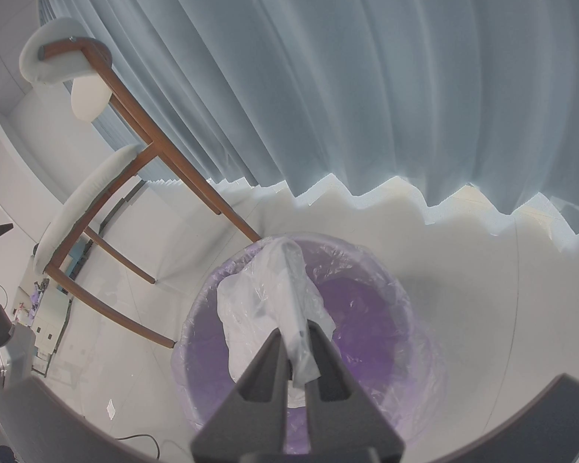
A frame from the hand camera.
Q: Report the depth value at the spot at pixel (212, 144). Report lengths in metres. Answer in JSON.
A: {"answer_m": 0.735}
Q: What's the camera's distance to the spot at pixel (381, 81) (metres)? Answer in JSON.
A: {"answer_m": 0.304}
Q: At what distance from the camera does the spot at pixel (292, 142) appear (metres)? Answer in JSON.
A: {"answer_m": 0.502}
